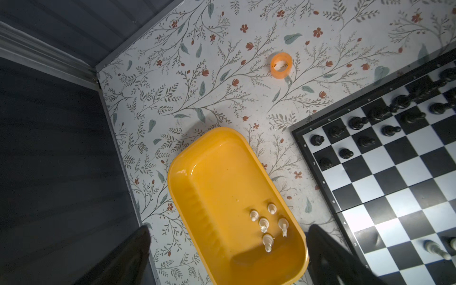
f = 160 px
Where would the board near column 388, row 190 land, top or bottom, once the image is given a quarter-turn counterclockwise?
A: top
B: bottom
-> A
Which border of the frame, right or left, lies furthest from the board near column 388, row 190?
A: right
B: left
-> B
